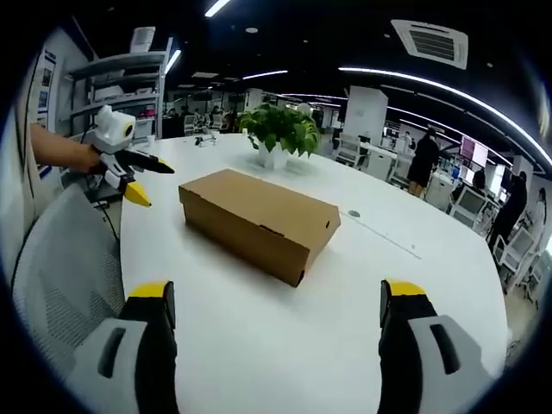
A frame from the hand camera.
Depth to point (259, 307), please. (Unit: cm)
I'd estimate 23.3 centimeters.
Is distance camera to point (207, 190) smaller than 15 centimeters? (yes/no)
no
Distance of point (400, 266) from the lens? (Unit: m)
That's 0.326 meters.
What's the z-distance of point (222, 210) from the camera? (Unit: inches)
It's 11.6 inches away.
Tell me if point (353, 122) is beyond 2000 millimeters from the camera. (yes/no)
yes
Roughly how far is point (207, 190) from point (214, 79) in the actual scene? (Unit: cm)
Roughly 691.9 centimeters.
